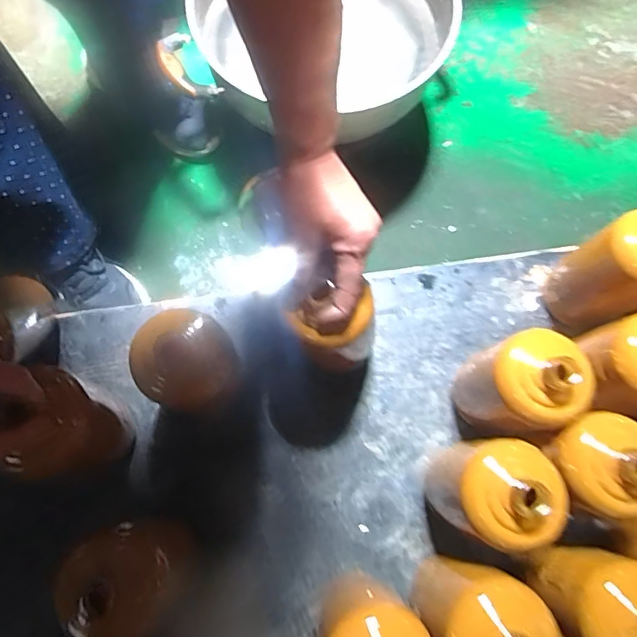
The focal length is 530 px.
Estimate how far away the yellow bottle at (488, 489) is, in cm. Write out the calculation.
Opposite edges: (424, 496), (569, 496)
True size: about 12.7 cm
Apparent size = 569 - 424 = 145 px
Depth = focal length * true size / apparent size = 530 * 12.7 / 145 = 46.4 cm
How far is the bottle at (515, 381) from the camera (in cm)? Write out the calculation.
Opposite edges: (452, 383), (597, 383)
True size: about 13.6 cm
Apparent size = 597 - 452 = 145 px
Depth = focal length * true size / apparent size = 530 * 13.6 / 145 = 49.7 cm
